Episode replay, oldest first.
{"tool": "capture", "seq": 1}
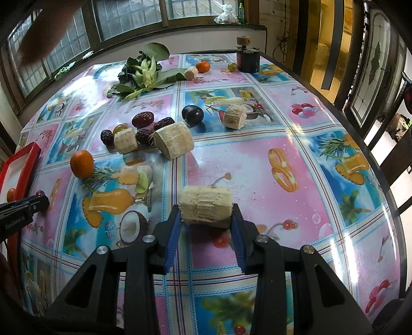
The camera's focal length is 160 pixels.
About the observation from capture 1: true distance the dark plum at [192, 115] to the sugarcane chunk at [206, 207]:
4.5 inches
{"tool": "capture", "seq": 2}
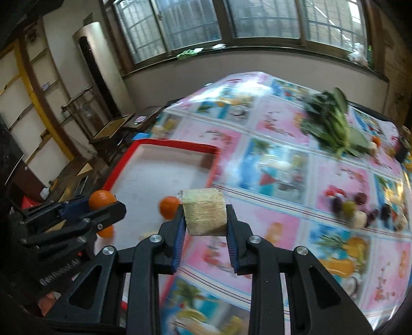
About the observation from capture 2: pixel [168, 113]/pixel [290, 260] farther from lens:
pixel [168, 113]
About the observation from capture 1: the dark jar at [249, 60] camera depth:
10.7 inches
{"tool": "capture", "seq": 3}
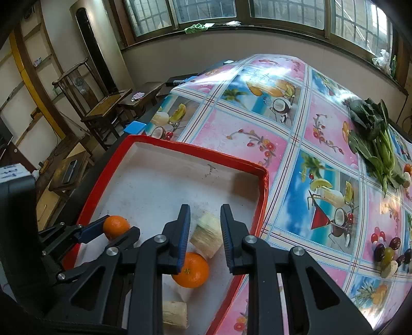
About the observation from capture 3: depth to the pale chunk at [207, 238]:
4.8 inches
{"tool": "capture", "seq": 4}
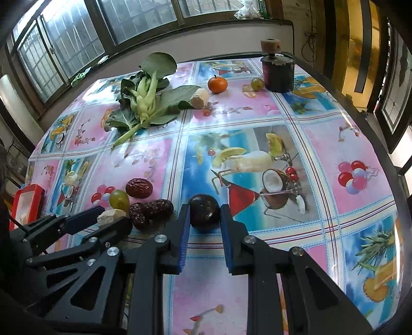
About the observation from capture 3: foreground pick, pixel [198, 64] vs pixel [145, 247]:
pixel [145, 247]
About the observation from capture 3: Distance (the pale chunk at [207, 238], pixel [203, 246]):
0.3 inches
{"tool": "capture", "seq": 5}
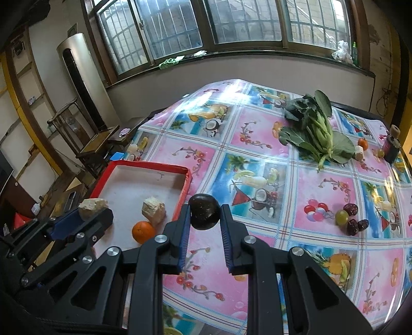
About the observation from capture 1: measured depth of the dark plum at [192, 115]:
6.8 inches
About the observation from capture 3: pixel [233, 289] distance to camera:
4.2 inches
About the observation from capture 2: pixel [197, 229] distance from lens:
3.6 inches
